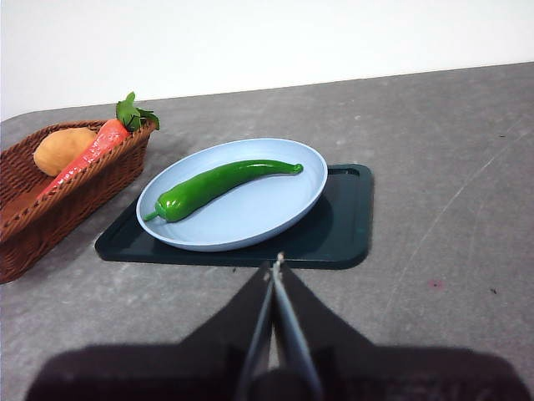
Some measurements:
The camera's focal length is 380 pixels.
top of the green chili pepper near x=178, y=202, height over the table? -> Around 1.3 inches
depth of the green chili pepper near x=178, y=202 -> Around 14.9 inches
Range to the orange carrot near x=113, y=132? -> Around 18.6 inches
